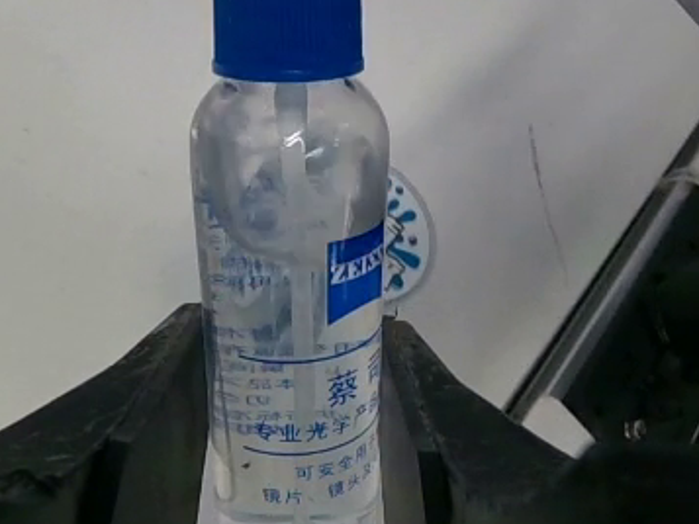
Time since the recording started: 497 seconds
Operator: Compute the depth of point column 576, row 235 in camera coordinates.
Robot: Approximately 17.5 in.
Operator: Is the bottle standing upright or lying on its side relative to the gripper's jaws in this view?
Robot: The bottle appears upright, with its top toward the upper edge of the view.
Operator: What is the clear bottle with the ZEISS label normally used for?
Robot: It normally holds a liquid cleaner for lenses and other optics.
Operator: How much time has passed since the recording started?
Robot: 497 seconds have passed since the recording started.
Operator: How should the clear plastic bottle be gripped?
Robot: Gently around the body, without squeezing hard.
